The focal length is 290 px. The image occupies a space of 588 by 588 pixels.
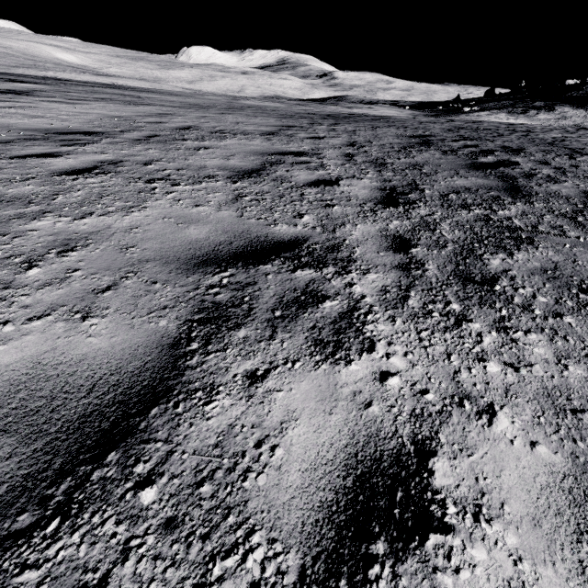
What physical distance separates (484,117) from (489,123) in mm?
14321

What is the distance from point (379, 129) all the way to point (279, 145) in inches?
216

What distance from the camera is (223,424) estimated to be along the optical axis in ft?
4.26

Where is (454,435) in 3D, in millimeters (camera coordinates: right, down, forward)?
(748, 662, 1371)

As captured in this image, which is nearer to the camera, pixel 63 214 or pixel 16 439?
pixel 16 439

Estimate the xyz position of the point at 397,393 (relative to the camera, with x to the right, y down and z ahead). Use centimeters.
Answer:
(53, 51, 152)

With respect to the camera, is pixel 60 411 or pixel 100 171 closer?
pixel 60 411

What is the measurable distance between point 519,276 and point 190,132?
7.08 metres

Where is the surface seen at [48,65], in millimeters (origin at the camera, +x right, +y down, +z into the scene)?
(-53134, -49360, 63562)

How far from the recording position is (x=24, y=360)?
146cm

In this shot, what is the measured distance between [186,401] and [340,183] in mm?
3994

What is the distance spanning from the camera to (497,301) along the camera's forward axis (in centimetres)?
224

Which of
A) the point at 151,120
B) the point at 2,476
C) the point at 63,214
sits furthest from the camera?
the point at 151,120

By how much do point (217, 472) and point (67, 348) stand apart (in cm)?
106

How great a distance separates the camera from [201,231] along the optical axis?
9.04ft

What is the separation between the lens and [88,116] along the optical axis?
7.34 meters

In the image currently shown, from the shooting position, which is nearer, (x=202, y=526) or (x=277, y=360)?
(x=202, y=526)

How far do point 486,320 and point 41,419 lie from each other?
2.58 meters

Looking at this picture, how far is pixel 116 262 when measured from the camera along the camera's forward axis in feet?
7.29

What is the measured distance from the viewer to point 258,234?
111 inches

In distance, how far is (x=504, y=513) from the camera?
3.76ft

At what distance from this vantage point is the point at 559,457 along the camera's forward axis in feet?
4.41

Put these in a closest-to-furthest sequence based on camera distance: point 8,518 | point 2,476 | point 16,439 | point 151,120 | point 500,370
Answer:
1. point 8,518
2. point 2,476
3. point 16,439
4. point 500,370
5. point 151,120
